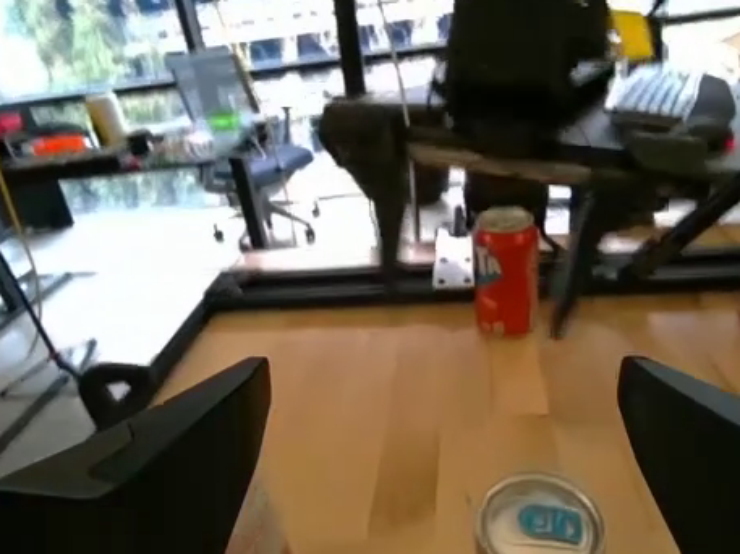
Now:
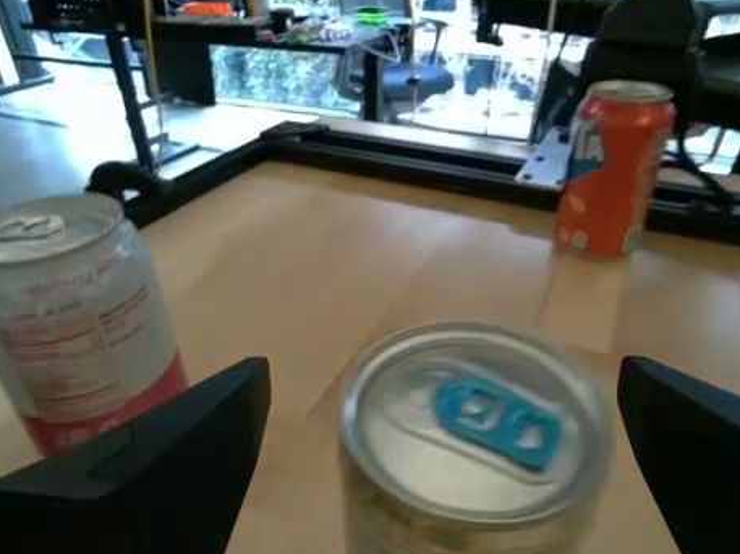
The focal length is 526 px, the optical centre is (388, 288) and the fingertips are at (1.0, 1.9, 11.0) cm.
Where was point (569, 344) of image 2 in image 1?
[520, 414]
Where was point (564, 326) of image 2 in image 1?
[512, 400]
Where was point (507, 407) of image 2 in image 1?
[553, 515]
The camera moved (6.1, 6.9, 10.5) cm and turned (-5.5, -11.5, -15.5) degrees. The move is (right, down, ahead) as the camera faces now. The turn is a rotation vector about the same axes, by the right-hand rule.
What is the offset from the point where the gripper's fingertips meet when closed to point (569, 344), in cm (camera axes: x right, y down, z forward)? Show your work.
Match in image 1: (520, 414)
Lens distortion: small
Corrected for the turn = (520, 414) rotated by (5.5, 11.5, 15.5) degrees = (599, 415)
Shift in y = 415 − 344 = 71 px
Pixels from centre = 415 − 288 = 127 px
Depth = (focal length × move down − pixels from centre × move ahead) / shift = (526 × 6.9 − 127 × 10.5) / 71 = (3629.4 − 1333.5) / 71 = 2295.9 / 71 = 32.3 cm
Right of the camera = (x − centre x) × depth / focal length = (569 − 388) × 32.3 / 526 = 11.1 cm
Down from the camera = (y − centre y) × depth / focal length = (344 − 288) × 32.3 / 526 = 3.4 cm
From the fingertips = (right, down, depth) − fingertips = (11.1, 3.4, 32.3) − (1.0, 1.9, 11.0) = (10.1, 1.5, 21.3) cm
If I closed now, would that point be between the fingertips? no
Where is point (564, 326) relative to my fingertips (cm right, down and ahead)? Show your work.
Match in image 1: (512, 400)
Lens distortion: small
Corrected for the turn = (512, 400) rotated by (5.5, 11.5, 15.5) degrees = (595, 399)
Shift in y = 399 − 326 = 73 px
Pixels from centre = 399 − 288 = 111 px
Depth = (focal length × move down − pixels from centre × move ahead) / shift = (526 × 6.9 − 111 × 10.5) / 73 = (3629.4 − 1165.5) / 73 = 2463.9 / 73 = 33.8 cm
Right of the camera = (x − centre x) × depth / focal length = (564 − 388) × 33.8 / 526 = 11.3 cm
Down from the camera = (y − centre y) × depth / focal length = (326 − 288) × 33.8 / 526 = 2.4 cm
From the fingertips = (right, down, depth) − fingertips = (11.3, 2.4, 33.8) − (1.0, 1.9, 11.0) = (10.3, 0.5, 22.8) cm
If I closed now, would that point be between the fingertips? no
